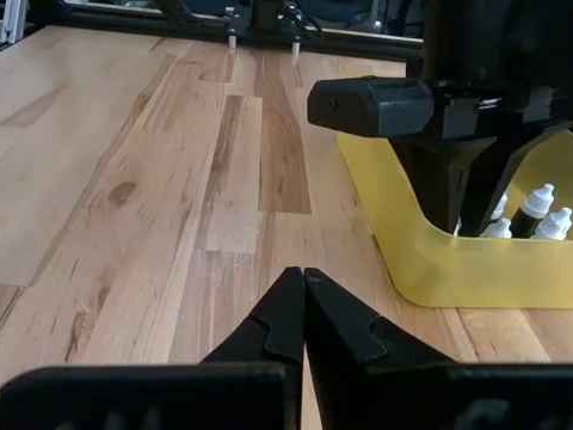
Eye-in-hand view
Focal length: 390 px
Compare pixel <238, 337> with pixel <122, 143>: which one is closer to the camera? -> Pixel <238, 337> is closer to the camera.
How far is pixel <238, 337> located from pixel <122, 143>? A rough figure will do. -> That's roughly 347mm.
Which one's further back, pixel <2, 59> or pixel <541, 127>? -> That would be pixel <2, 59>.
